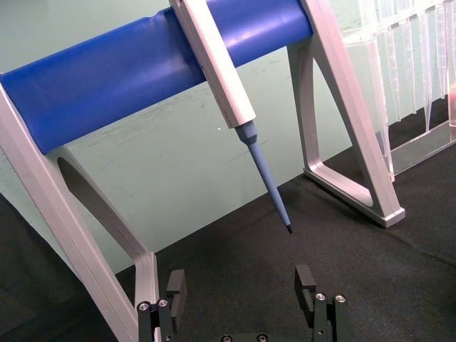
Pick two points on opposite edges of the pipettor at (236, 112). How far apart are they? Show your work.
Actual size ≈ 2.4 cm
Edges: (224, 118), (252, 106)
Size in pixels = √((252 − 224)² + (118 − 106)²) = 30 px
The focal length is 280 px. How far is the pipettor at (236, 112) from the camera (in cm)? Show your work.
Depth = focal length × actual size ÷ size in pixels = 280 × 2.4 ÷ 30 = 22.4 cm
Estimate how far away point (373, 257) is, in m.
0.264
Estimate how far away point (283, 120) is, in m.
0.732
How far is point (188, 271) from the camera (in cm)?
34.1
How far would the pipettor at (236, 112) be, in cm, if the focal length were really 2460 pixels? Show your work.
Depth = focal length × actual size ÷ size in pixels = 2460 × 2.4 ÷ 30 = 196.8 cm
